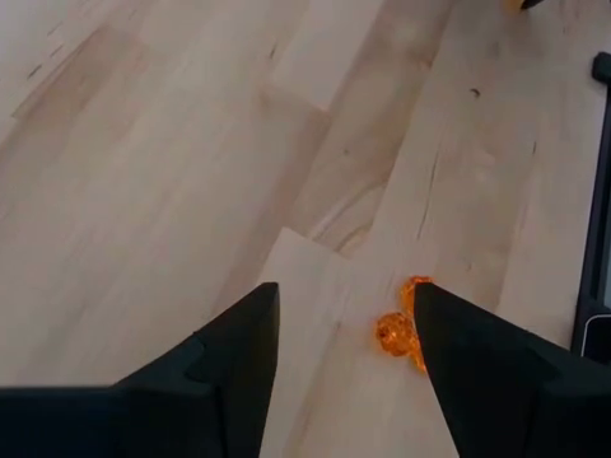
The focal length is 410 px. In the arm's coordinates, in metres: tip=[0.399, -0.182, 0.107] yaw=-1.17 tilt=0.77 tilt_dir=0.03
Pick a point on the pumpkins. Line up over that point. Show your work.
Pumpkins: at (395, 333)
Spot straight below the gripper: (264, 342)
Error right in the image ≈ 0.069 m
Error up in the image ≈ 0.006 m
Image right, in the arm's axes = (cos(yaw), sin(yaw)) = (cos(-1.17), sin(-1.17)) = (0.390, -0.921)
Image up, in the arm's axes = (-sin(yaw), cos(yaw)) = (0.921, 0.390)
Move = error right · image right + error up · image up = 0.069 · (0.390, -0.921) + 0.006 · (0.921, 0.390) = (0.032, -0.061) m
Goal = tip + move = (0.399, -0.182) + (0.032, -0.061) = (0.431, -0.243) m
Length of the move = √(0.032² + (-0.061)²) = 0.069 m
Lined up before the move (within 0.02 m)? 0.069 ≥ 0.02, so no
